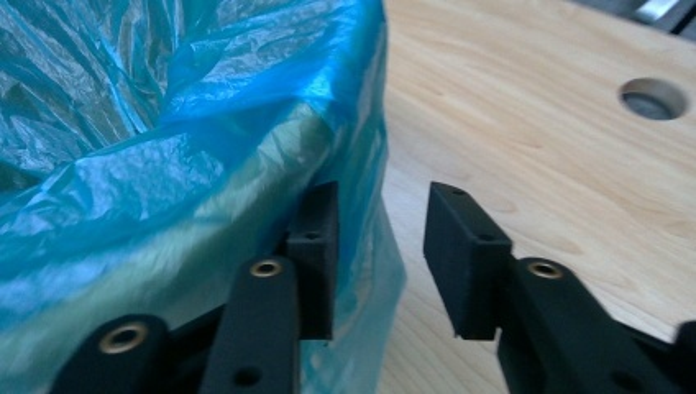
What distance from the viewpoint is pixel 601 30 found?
0.35 m

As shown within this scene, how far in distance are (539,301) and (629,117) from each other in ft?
1.06

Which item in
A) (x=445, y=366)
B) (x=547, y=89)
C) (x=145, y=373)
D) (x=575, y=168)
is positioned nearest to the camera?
(x=145, y=373)

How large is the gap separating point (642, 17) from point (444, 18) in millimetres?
1237

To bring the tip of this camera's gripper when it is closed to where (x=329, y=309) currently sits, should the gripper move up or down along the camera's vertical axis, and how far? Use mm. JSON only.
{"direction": "down", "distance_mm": 18}

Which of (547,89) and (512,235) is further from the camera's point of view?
(547,89)

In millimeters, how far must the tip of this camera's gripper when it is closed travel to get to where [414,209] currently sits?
173

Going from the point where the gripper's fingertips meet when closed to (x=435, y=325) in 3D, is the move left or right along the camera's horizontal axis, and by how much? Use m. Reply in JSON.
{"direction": "right", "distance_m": 0.049}

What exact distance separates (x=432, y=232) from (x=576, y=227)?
0.21 m

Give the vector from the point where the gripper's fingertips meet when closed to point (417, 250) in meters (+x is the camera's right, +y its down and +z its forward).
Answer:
(0.043, 0.033, 0.150)

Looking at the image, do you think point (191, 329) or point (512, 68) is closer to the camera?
point (191, 329)

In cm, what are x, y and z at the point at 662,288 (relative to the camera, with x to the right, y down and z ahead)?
(20.2, 5.9, 22.7)

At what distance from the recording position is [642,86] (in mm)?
311

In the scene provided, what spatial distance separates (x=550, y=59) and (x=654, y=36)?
0.324ft

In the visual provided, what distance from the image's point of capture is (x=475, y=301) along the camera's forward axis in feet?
0.25

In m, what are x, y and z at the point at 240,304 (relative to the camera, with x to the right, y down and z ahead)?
(-0.018, 0.018, 0.061)

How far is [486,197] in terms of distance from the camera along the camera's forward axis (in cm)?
27.6

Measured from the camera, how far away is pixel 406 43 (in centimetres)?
37.9

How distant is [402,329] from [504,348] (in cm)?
17.4

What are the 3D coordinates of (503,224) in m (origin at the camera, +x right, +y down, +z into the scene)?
(0.115, 0.020, 0.263)

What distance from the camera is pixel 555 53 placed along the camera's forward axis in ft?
1.13

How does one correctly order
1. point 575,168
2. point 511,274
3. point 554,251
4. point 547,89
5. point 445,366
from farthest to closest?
point 547,89 > point 575,168 > point 554,251 > point 445,366 > point 511,274

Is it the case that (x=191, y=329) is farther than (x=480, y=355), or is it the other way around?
(x=480, y=355)

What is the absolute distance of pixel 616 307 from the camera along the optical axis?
8.87 inches

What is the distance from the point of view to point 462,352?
22.4cm

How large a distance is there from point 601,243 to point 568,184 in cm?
5.0

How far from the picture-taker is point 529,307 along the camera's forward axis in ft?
0.20
